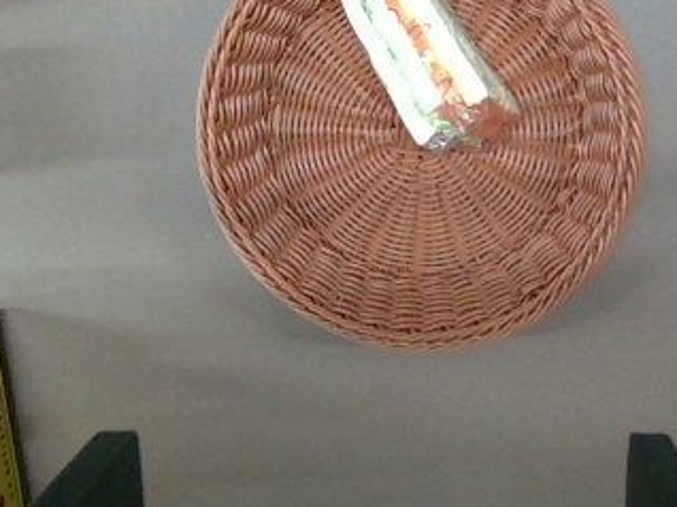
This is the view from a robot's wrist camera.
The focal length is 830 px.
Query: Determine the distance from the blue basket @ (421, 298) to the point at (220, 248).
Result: No blue basket visible
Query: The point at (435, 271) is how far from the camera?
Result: 59.4 centimetres
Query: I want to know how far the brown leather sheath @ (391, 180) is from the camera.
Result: Can't see any brown leather sheath
